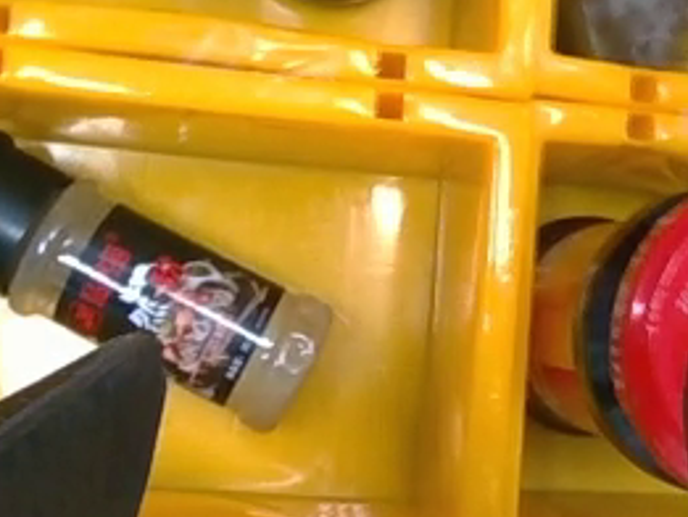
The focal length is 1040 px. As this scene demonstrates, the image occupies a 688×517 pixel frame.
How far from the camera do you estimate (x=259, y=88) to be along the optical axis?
0.776 ft

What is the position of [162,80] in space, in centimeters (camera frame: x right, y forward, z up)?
(-4.0, 23.5, 4.0)

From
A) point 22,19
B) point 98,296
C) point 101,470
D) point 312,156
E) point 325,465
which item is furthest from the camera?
point 325,465

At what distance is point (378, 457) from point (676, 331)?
0.143 meters

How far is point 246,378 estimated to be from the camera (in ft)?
0.898

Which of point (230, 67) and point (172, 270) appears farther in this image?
point (172, 270)

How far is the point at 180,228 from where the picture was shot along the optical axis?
0.310 m

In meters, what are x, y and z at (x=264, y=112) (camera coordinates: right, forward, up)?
(-0.017, 0.237, 0.033)

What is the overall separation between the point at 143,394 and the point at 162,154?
0.170 meters

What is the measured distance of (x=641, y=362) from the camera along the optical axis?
0.188 m

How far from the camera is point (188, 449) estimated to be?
309mm

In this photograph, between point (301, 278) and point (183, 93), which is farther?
point (301, 278)

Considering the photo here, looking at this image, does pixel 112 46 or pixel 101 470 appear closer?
pixel 101 470

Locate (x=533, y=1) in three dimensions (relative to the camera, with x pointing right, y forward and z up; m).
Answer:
(0.046, 0.244, 0.062)

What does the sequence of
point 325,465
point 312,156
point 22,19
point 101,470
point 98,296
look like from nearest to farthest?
point 101,470
point 22,19
point 98,296
point 312,156
point 325,465

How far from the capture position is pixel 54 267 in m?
0.270

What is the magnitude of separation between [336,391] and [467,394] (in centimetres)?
7.9

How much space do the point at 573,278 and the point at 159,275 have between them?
0.106 m

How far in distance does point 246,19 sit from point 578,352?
0.156 meters

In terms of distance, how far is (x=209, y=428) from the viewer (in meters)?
0.309

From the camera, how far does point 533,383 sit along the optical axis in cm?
26.6

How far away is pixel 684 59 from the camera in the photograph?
0.873ft
